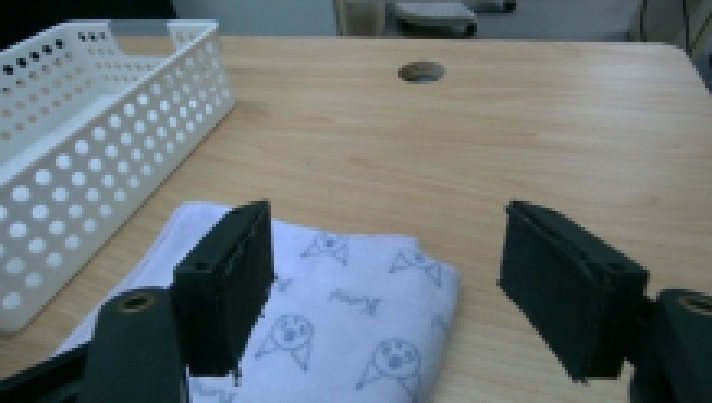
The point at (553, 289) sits 0.077 meters from the camera.
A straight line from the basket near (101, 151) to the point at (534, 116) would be 0.337 meters long.
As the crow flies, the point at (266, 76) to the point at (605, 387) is 0.412 meters.
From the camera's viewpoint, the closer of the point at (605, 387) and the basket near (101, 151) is the point at (605, 387).
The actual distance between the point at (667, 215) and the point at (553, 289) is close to 0.215 meters.
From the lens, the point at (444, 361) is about 0.183 meters away.
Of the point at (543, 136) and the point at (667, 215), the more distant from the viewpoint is the point at (543, 136).
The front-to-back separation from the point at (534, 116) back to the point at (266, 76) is 0.114 meters.
